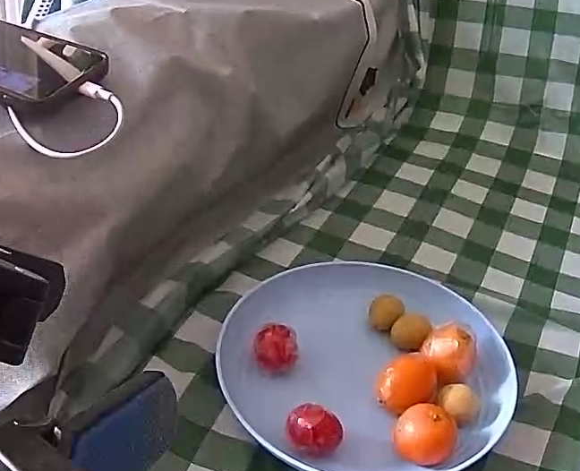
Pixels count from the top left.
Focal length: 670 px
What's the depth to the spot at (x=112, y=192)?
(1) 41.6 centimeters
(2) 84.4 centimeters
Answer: 1
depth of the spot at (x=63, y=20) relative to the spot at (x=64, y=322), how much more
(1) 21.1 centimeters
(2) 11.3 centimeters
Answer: 2
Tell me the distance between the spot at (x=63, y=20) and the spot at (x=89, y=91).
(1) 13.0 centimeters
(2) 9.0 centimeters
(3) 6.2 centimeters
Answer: 1
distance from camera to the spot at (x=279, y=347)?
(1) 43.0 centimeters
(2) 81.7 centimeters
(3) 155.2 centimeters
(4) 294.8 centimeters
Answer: 1
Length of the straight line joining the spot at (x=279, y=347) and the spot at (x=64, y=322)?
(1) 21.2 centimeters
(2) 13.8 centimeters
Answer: 2
